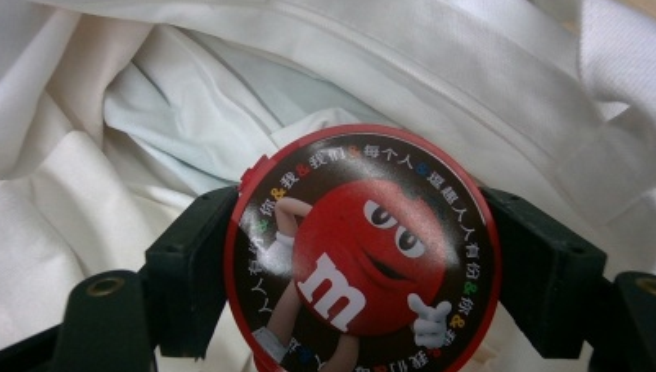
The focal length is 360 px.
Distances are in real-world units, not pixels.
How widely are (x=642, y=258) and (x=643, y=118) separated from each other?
1.46 inches

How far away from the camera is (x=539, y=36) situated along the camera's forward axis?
0.13 metres

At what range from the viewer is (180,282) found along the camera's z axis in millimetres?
64

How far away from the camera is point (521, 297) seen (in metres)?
0.08

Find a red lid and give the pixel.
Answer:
[363, 258]

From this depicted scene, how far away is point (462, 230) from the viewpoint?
7.7cm

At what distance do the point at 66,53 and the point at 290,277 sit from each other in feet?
0.60

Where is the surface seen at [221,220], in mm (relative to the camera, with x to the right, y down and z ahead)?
(-23, 8, 78)

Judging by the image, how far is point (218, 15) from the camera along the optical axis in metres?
0.17

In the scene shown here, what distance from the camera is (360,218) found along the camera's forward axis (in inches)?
2.99

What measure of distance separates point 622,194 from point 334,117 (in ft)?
0.41

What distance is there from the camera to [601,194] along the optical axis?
0.11 m

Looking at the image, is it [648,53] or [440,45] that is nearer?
[648,53]

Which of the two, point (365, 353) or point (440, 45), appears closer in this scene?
point (365, 353)

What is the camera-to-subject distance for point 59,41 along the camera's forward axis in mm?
168

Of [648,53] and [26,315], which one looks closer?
[648,53]

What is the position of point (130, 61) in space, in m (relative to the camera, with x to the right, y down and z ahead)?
(-0.113, -0.071, 0.201)
